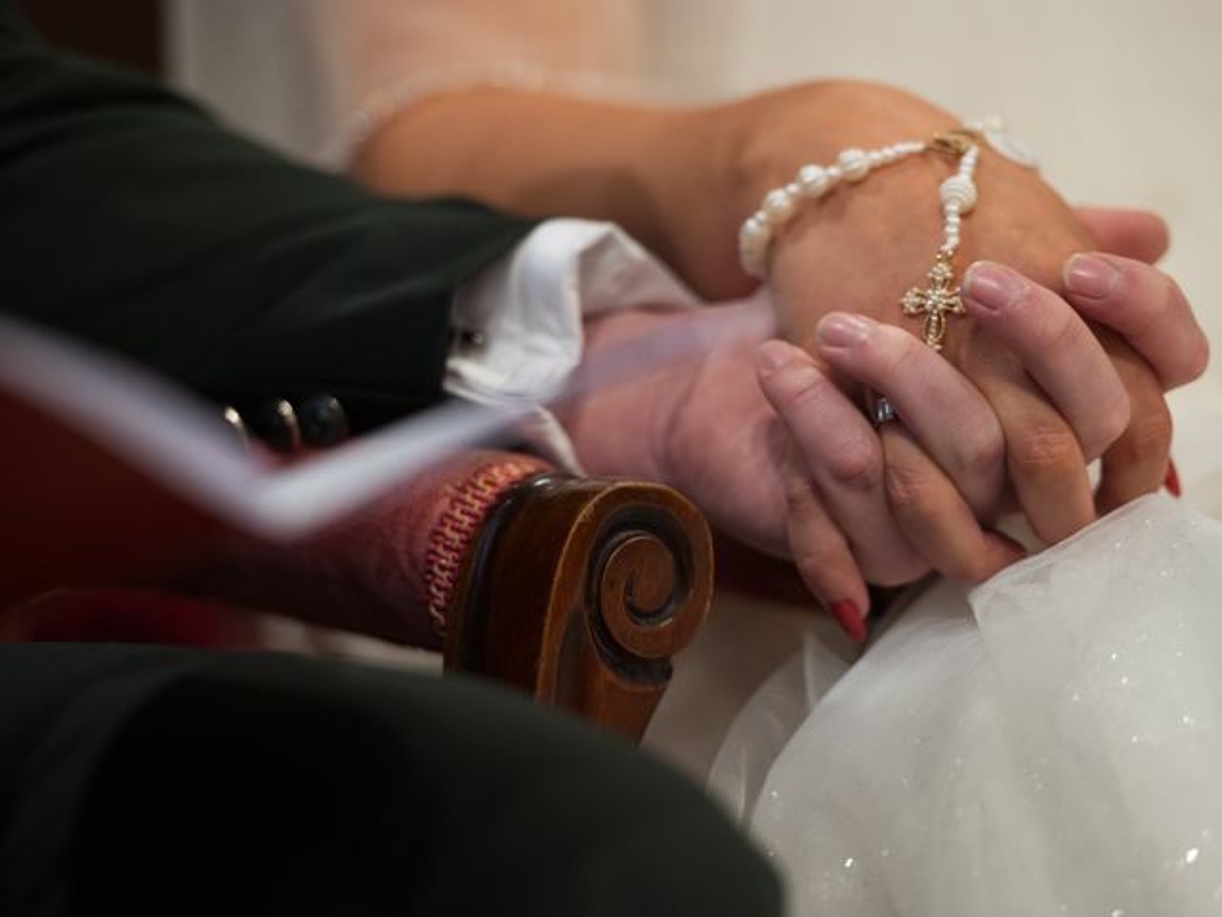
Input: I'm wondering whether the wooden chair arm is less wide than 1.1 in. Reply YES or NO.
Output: NO
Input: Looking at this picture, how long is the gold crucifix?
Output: 0.8 in
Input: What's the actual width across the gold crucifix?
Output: 0.5 in
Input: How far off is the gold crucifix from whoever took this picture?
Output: 20.4 in
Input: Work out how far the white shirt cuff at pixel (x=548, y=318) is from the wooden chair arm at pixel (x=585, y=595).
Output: 5.5 in
